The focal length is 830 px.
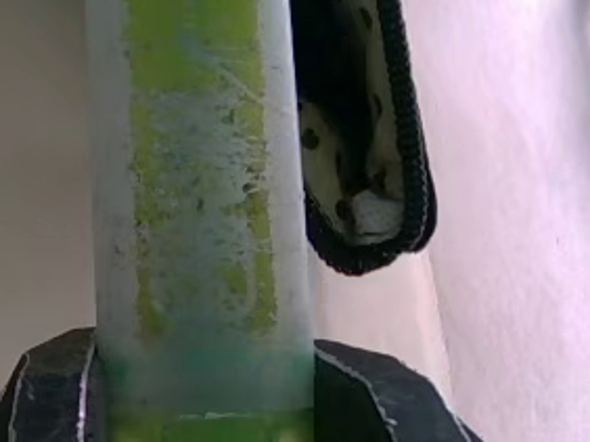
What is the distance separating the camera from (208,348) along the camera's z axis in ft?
0.277

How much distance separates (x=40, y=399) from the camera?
7.5 centimetres

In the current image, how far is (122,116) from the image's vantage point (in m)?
0.088

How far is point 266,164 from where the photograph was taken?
9.0 cm

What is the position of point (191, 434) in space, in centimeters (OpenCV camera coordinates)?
(-1.0, 2.2, 8.3)

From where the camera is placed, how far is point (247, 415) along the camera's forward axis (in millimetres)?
84

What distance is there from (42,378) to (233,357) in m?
0.020

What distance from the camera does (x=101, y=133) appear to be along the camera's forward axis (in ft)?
0.289

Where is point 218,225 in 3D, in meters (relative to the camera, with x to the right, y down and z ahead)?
(-0.008, 0.000, 0.087)

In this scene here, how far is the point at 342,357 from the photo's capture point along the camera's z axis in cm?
8.8

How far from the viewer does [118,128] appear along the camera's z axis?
88mm

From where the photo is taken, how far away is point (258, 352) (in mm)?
86

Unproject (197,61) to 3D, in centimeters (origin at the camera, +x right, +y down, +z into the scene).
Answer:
(-1.1, -1.7, 9.0)
